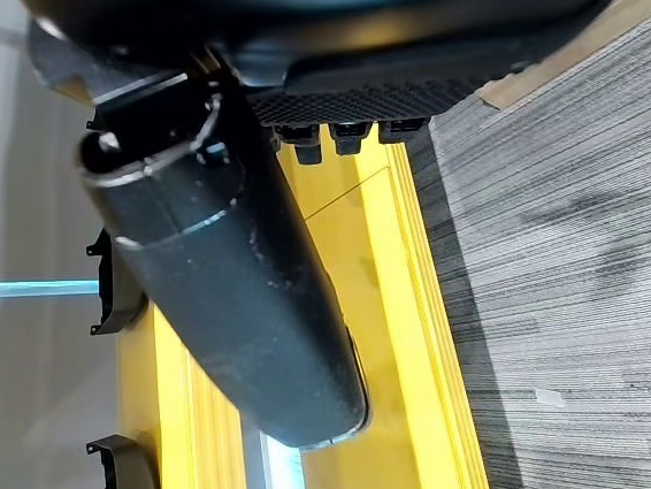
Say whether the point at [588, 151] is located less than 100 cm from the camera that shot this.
yes
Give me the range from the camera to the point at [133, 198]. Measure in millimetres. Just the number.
57
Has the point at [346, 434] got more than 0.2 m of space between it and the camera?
no
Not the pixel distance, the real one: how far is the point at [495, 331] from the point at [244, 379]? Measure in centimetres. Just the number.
73.0
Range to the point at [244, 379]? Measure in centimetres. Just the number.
8.7
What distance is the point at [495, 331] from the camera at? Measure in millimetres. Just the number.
706
